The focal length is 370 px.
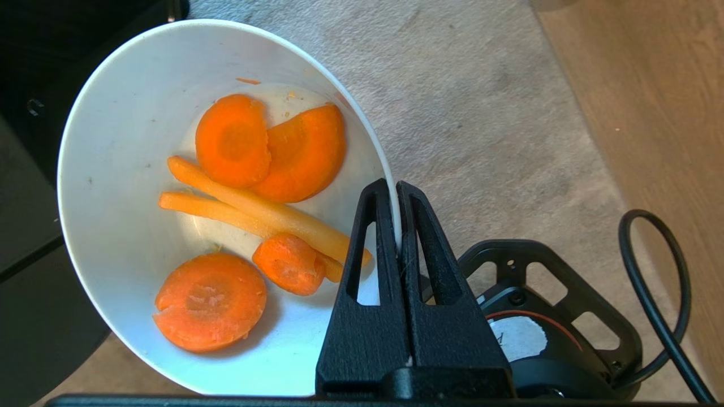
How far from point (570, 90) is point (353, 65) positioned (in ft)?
1.406

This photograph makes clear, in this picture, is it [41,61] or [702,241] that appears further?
[702,241]

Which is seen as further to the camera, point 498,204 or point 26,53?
point 498,204

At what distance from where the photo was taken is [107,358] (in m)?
0.906

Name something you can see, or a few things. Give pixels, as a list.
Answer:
- scraps (266, 187)
- dish (125, 158)

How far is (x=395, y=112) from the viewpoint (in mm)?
736

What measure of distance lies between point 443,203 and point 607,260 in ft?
1.210

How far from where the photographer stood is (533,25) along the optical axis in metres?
0.686

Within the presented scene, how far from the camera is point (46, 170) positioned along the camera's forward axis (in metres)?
0.356

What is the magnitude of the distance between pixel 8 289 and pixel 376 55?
65.6cm

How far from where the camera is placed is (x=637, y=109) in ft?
2.299

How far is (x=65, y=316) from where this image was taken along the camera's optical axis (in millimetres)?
394

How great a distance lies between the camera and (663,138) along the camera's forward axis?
70.8 centimetres

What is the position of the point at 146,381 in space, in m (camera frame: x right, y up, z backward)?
(-0.547, -0.443, -0.905)

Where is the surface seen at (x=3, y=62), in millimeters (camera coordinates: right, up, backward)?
(-347, 138, -346)

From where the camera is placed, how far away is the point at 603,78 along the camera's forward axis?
0.694 metres

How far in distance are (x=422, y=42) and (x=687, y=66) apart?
505 mm
